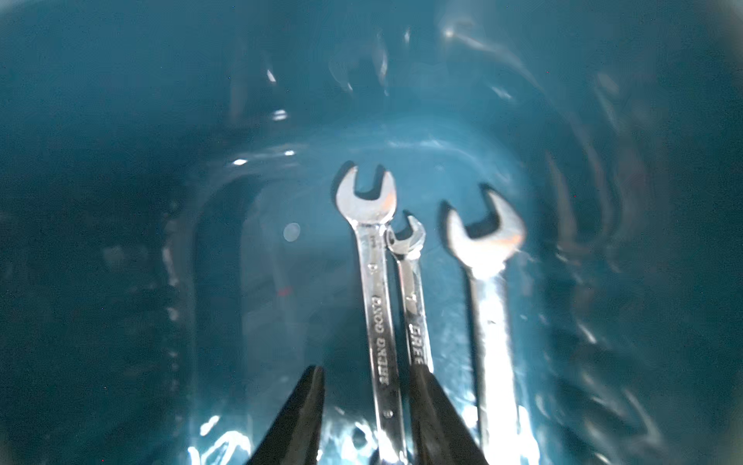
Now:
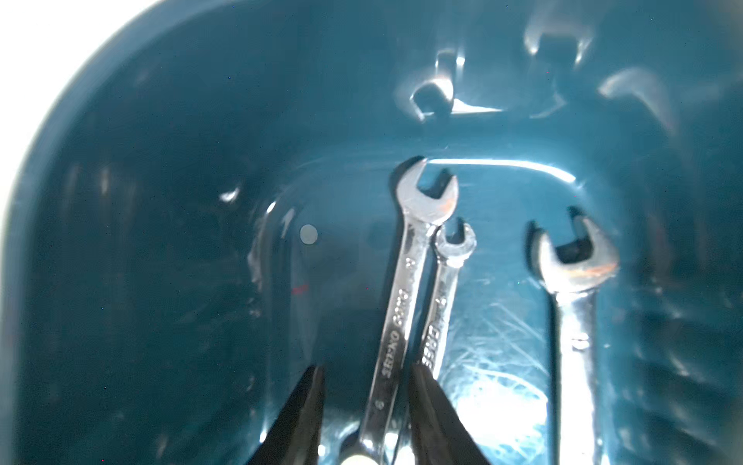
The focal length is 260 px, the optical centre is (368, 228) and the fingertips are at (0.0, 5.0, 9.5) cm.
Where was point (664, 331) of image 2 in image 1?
[572, 298]
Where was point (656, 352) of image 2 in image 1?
[567, 320]
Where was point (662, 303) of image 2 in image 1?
[567, 271]
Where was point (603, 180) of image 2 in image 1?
[506, 154]
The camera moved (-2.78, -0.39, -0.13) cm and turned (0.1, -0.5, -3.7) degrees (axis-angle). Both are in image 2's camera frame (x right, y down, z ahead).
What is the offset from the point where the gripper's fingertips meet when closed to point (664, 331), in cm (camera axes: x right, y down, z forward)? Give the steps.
Match in image 1: (572, 298)
Lens distortion: small
Corrected for the turn = (572, 298) rotated by (-0.1, 0.5, 3.7) degrees = (571, 312)
Parallax in x = 571 - 664 = -93 px
Pixels from centre = 571 - 368 = 203 px
Depth = (focal length * move right - pixels from centre * move ahead) / parallax = (260 * (-2.78) - 203 * (-0.13)) / (-93) = (-722.8 - (-26.39)) / (-93) = -696.41 / (-93) = 7.5 cm
Right of the camera: about 8.6 cm
Down from the camera: about 2.8 cm
From the fingertips = (right, down, depth) - fingertips = (8.6, 2.8, 7.5) - (0.0, 5.0, 9.5) = (8.6, -2.2, -2.0) cm
Between the fingers? no
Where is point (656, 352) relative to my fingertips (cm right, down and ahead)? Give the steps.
Match in image 1: (567, 320)
Lens distortion: small
Corrected for the turn = (567, 320) rotated by (-0.1, 0.5, 3.7) degrees = (564, 334)
Parallax in x = 564 - 656 = -92 px
Pixels from centre = 564 - 368 = 196 px
Depth = (focal length * move right - pixels from centre * move ahead) / parallax = (260 * (-2.78) - 196 * (-0.13)) / (-92) = (-722.8 - (-25.48)) / (-92) = -697.32 / (-92) = 7.6 cm
Right of the camera: about 8.4 cm
Down from the camera: about 3.4 cm
From the fingertips = (right, down, depth) - fingertips = (8.4, 3.4, 7.6) - (0.0, 5.0, 9.5) = (8.4, -1.6, -1.9) cm
Between the fingers? no
